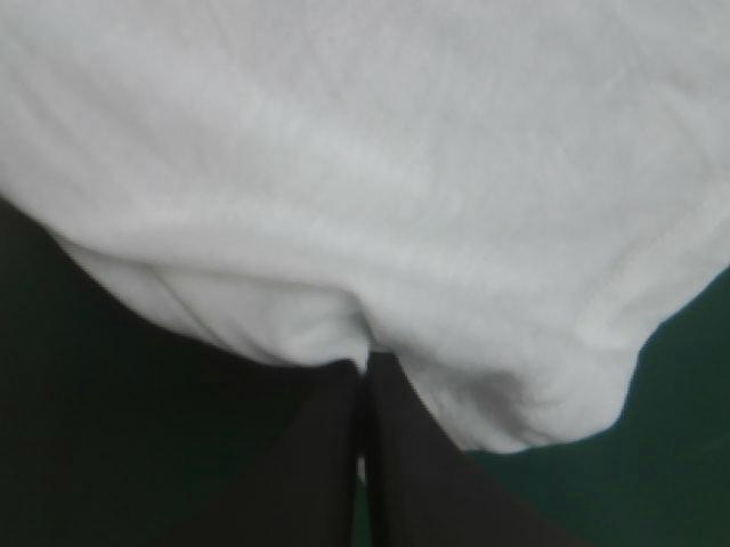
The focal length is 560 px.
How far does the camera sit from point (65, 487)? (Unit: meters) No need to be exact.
about 0.13 m
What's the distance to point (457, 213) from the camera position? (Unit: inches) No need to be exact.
about 5 in
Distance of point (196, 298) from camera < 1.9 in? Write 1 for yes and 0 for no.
0
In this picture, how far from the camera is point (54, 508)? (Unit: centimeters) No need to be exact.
about 13 cm
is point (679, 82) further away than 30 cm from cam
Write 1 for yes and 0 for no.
0
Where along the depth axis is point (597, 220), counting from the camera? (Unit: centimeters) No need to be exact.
about 13 cm
